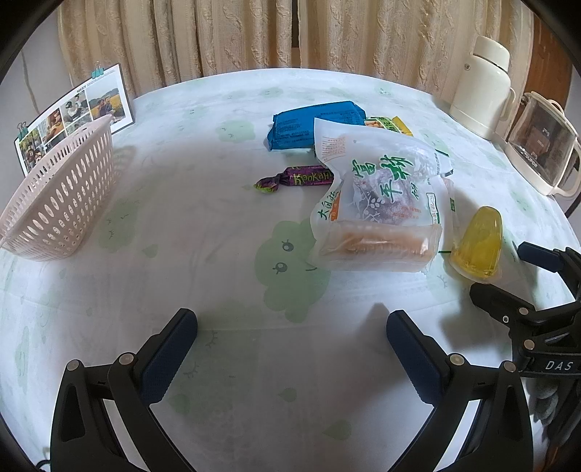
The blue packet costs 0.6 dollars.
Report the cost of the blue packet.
The blue packet costs 0.6 dollars.
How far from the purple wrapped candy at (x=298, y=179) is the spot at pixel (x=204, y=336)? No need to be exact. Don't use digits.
Thirteen centimetres.
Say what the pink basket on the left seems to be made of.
The basket seems to be made of plastic.
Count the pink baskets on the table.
One basket
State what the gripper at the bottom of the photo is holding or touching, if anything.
The gripper isn't holding anything; its black fingers are open and empty.
